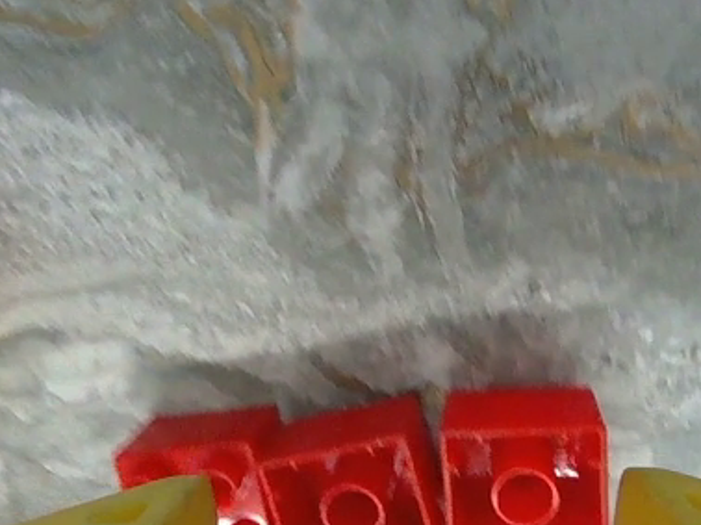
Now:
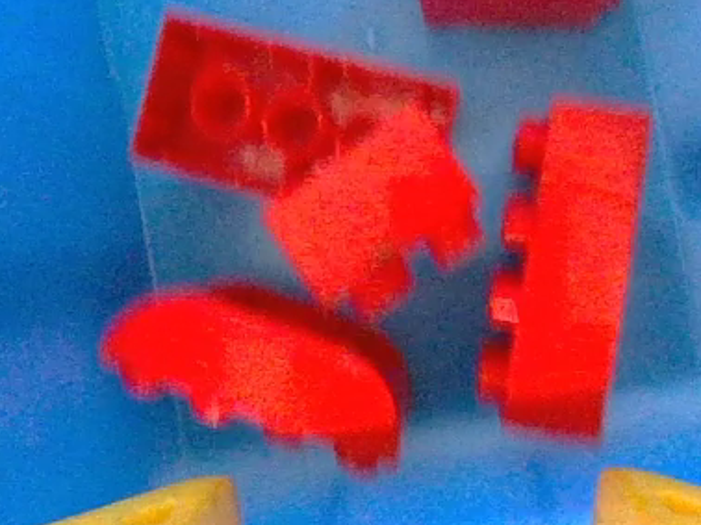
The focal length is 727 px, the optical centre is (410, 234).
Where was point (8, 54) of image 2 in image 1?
out of view
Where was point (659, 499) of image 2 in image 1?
on the gripper
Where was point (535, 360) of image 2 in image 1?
out of view
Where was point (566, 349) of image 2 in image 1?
out of view
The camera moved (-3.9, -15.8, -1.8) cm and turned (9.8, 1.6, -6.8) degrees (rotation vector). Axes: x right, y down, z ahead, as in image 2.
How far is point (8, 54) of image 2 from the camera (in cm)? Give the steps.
Same point in image 1: out of view, so can't triangulate
Estimated depth ≈ 13.5 cm
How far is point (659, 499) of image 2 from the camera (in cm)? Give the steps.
Same point in image 1: it moves with the camera, so can't triangulate
Estimated depth ≈ 8.1 cm
